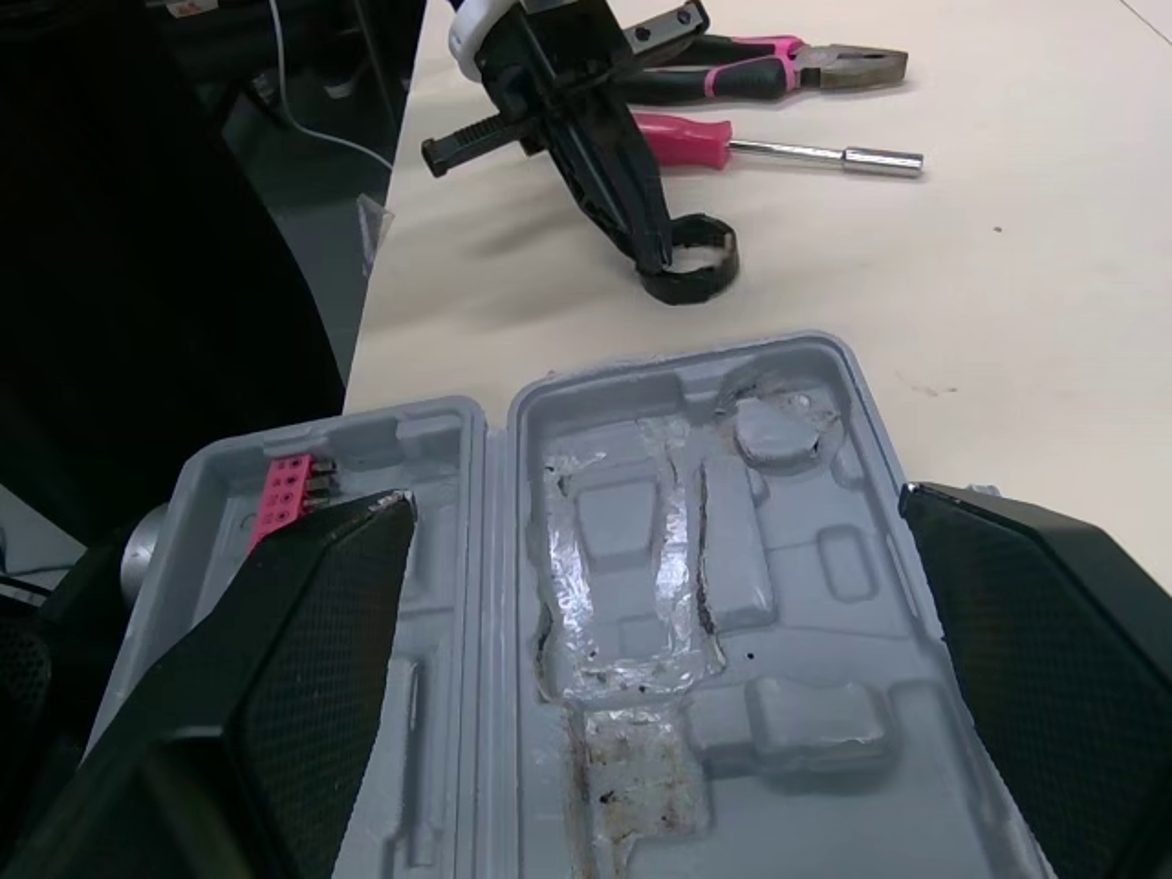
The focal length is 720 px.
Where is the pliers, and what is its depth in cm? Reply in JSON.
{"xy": [751, 61], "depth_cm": 37.7}
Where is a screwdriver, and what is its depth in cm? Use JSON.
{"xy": [687, 134], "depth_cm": 34.1}
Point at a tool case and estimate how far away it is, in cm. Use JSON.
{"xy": [696, 531], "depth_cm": 22.7}
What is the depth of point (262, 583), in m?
0.07
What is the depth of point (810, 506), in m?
0.22
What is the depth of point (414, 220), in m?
0.41
